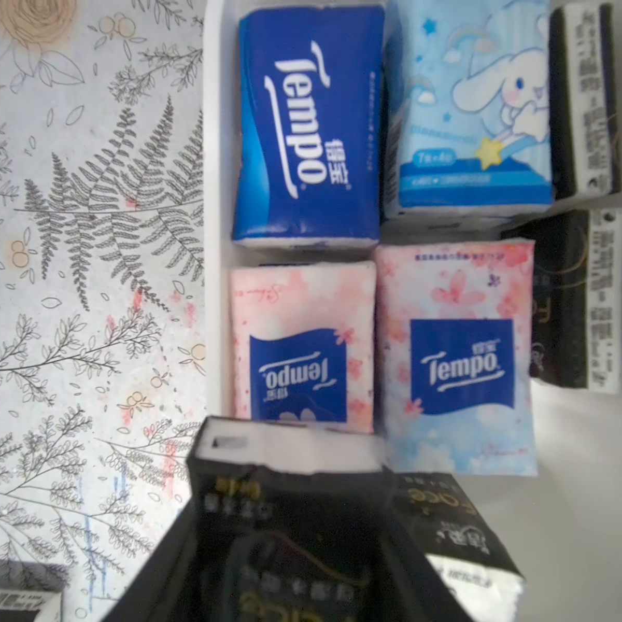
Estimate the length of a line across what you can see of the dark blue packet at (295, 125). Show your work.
Real size ≈ 4.6 cm
Edges: (242, 124), (379, 127)
Size in pixels = √((379 - 242)² + (127 - 124)²) = 137 px
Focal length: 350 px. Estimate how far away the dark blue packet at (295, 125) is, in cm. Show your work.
Distance = focal length · real size / size in pixels = 350 · 4.6 / 137 = 11.8 cm
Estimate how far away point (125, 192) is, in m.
0.182
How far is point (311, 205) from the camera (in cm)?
11.6
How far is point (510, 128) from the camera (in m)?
0.111
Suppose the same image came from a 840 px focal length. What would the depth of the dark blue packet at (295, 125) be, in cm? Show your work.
Distance = focal length · real size / size in pixels = 840 · 4.6 / 137 = 28.2 cm
